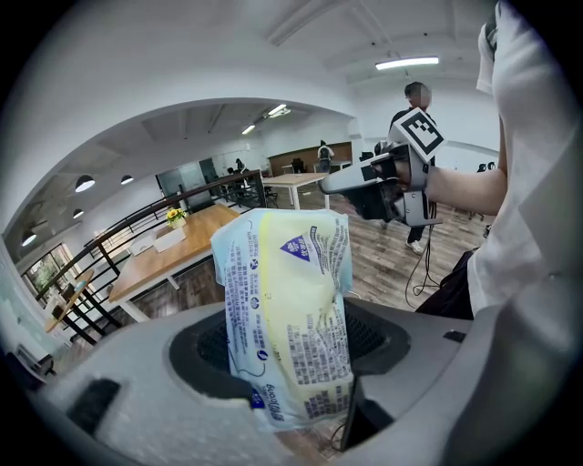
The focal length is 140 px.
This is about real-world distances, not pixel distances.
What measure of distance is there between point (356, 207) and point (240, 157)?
25.033 feet

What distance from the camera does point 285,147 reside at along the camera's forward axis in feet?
19.11

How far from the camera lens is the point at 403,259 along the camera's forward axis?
1264mm

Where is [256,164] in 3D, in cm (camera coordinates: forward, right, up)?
(650.8, -178.7, 354.8)

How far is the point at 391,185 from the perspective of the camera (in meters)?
0.18

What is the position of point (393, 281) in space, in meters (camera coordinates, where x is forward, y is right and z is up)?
(1.087, 0.964, -0.462)

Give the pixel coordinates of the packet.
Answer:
[286,318]

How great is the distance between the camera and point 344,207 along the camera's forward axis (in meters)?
2.69

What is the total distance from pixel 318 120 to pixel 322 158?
1.56 m

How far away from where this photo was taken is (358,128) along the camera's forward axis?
10.746 ft

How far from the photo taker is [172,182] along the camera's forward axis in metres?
5.21

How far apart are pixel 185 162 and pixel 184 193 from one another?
5587 mm

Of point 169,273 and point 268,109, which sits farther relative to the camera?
point 268,109

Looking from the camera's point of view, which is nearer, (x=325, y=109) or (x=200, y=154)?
(x=325, y=109)

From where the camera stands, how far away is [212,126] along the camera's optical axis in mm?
4431

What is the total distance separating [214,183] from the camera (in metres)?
1.73

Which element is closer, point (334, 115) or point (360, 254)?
point (360, 254)

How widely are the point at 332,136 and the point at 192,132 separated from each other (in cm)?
590.2
